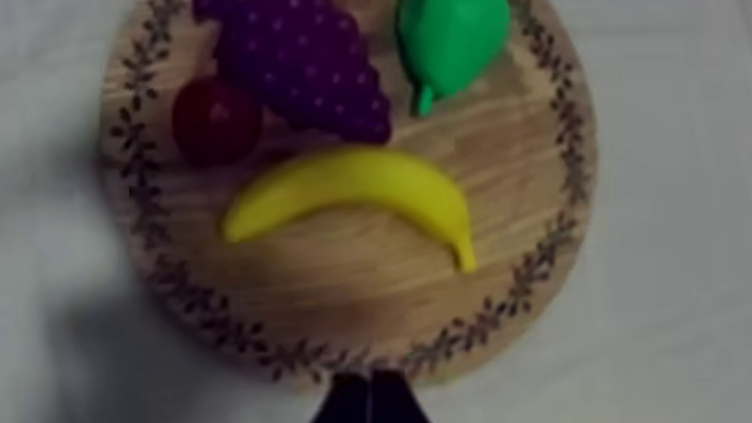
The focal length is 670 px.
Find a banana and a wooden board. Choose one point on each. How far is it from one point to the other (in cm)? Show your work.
Banana: pixel (355, 174), depth ≈ 34.5 cm
Wooden board: pixel (334, 296), depth ≈ 37.4 cm
Offset across the image ≈ 6.7 cm
Depth offset = 37.4 − 34.5 = 2.9 cm
Total distance = √(offset across the image² + depth offset²) = √(6.7² + 2.9²) = 7.3 cm
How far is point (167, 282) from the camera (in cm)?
33.9
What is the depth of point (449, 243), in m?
0.389
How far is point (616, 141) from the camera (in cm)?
45.0
